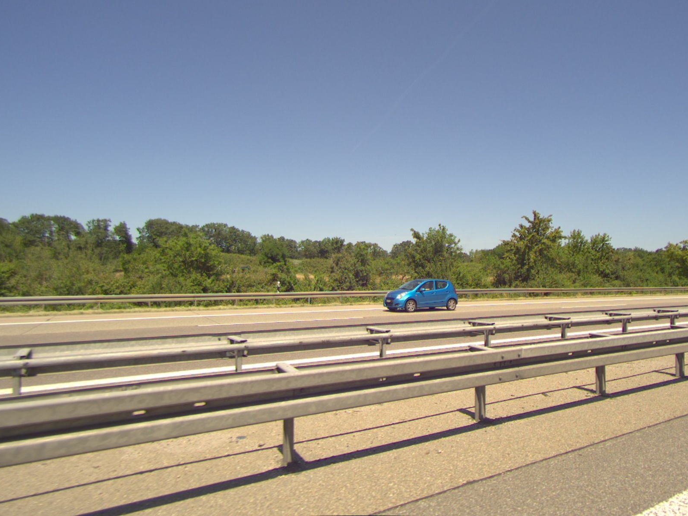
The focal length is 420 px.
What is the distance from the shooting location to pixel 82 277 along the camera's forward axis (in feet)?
71.5

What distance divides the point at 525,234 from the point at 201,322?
30.1 m

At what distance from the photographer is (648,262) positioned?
4778 cm

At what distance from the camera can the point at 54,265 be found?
834 inches

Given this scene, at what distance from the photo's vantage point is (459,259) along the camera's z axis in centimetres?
3297

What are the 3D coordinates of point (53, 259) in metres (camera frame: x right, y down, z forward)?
(-15.09, 0.06, 22.92)

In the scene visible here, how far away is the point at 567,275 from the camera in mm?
39514

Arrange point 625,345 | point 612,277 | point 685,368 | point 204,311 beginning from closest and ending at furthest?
point 625,345
point 685,368
point 204,311
point 612,277

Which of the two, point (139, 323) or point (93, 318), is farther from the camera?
point (93, 318)

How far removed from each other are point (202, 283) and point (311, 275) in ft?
22.2

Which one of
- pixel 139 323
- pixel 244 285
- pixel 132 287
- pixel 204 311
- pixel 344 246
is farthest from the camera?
pixel 344 246

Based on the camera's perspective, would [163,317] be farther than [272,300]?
No

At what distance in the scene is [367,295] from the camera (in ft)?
84.7

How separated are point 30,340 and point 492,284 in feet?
97.3

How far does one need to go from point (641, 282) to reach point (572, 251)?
8158mm

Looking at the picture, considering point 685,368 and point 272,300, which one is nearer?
point 685,368

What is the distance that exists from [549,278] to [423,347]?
106 ft

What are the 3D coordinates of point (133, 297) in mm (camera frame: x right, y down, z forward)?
(-9506, 1719, 19690)

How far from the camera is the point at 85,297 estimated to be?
62.0 ft

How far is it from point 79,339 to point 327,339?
7409 millimetres

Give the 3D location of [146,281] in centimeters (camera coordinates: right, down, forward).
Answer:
(-1044, 120, 2308)

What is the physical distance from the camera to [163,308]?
61.3ft

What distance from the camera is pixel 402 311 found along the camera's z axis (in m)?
17.3
